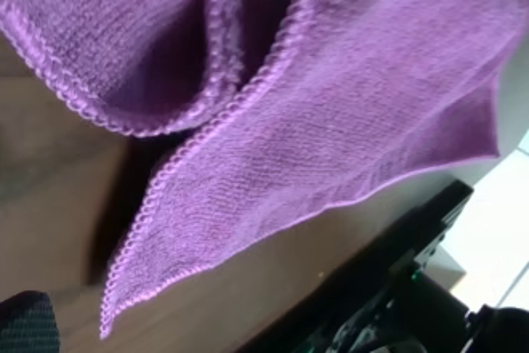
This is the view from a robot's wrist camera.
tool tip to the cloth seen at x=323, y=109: 4 inches.
